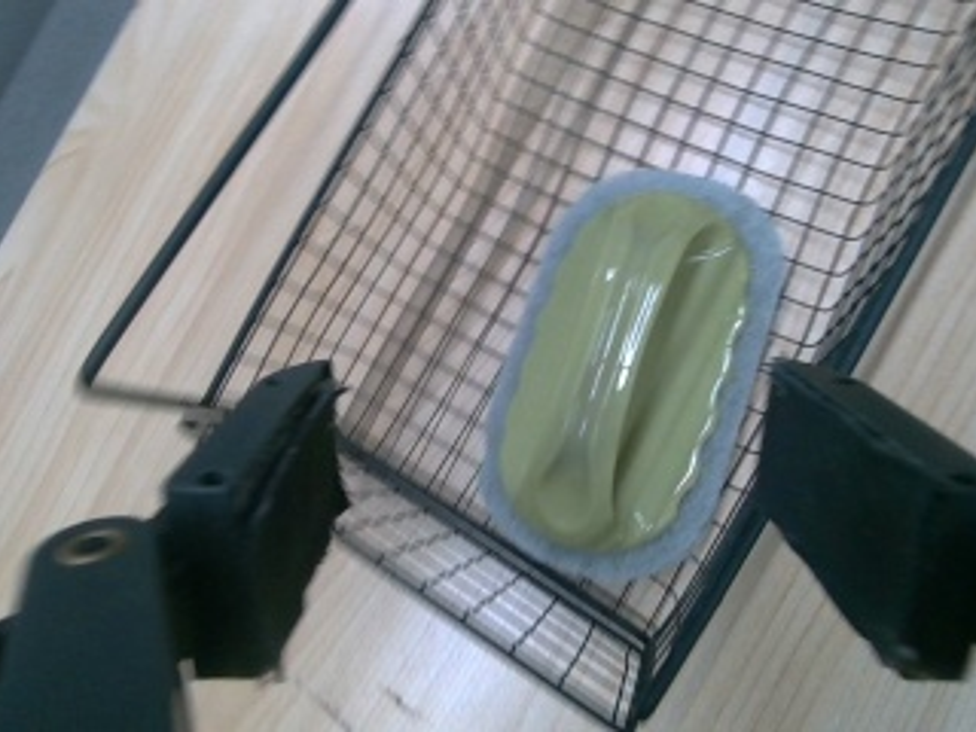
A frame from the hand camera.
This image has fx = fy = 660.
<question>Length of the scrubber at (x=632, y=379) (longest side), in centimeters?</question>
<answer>approximately 13.1 cm</answer>
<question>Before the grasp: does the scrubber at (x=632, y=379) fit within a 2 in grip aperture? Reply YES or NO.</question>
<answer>NO</answer>
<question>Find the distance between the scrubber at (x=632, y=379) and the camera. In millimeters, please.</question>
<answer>approximately 194 mm</answer>
